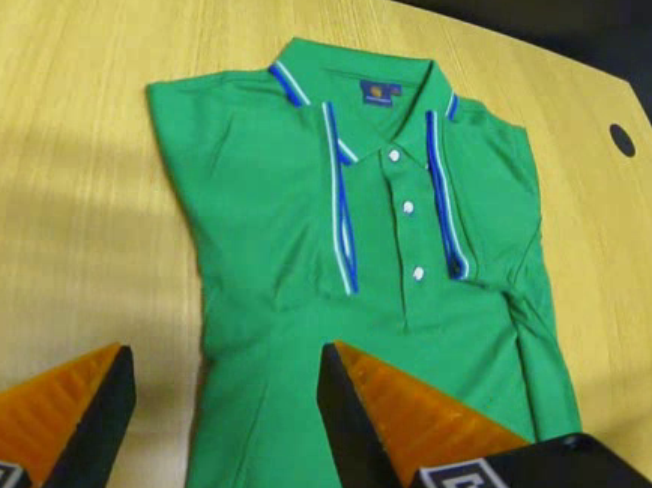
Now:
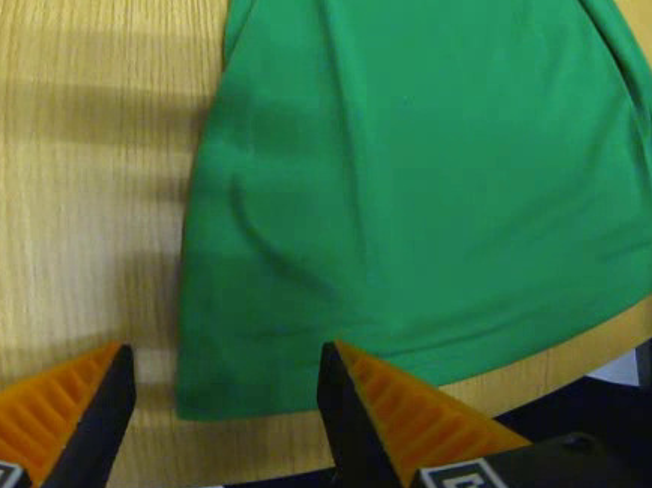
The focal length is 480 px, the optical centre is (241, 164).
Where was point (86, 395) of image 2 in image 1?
on the gripper
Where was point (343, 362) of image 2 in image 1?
on the gripper
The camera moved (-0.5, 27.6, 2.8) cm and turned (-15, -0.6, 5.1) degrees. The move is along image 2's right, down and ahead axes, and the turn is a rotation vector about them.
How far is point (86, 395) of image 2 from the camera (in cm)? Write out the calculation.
Same point in image 1: it moves with the camera, so can't triangulate
Estimated depth ≈ 10.9 cm
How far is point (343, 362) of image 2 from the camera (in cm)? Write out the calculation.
Same point in image 1: it moves with the camera, so can't triangulate
Estimated depth ≈ 13.0 cm
